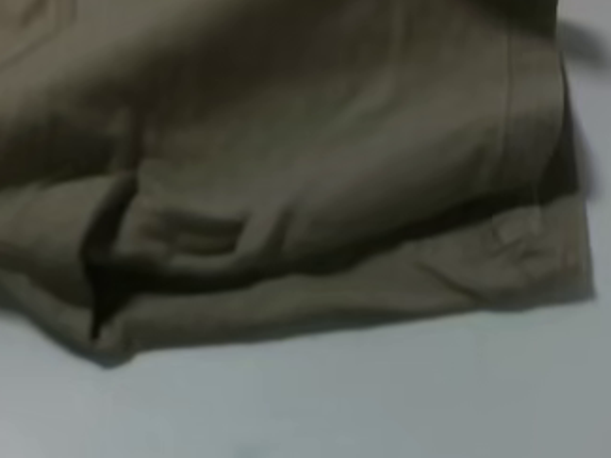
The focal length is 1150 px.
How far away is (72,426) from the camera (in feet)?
1.383

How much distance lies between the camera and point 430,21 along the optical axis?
534 mm

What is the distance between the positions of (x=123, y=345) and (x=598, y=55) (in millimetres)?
266

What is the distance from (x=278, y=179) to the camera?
0.474 metres

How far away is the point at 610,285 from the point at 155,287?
183mm

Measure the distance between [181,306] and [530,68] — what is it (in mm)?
193

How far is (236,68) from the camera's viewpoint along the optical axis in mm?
503

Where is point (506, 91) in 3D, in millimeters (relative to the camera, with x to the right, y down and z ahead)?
(87, -59, 502)

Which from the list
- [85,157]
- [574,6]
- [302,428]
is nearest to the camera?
[302,428]

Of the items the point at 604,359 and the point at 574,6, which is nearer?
the point at 604,359

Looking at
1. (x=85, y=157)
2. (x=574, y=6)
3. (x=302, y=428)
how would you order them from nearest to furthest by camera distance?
(x=302, y=428) → (x=85, y=157) → (x=574, y=6)

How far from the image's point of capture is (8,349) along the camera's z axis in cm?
44.3

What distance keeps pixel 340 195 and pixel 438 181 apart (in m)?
0.041

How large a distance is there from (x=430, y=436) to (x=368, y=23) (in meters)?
0.200

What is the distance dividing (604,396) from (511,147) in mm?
109

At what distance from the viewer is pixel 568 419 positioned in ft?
1.395

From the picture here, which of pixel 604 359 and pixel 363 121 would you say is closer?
pixel 604 359

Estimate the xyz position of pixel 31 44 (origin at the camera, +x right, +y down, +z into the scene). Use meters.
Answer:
(-0.121, -0.081, 0.518)

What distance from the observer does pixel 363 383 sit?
1.424 ft

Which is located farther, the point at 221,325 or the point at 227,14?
the point at 227,14

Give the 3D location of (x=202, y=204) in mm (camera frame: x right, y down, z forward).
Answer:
(-41, -10, 460)

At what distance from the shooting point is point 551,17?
0.538 metres

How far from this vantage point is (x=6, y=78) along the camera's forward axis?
1.621 ft
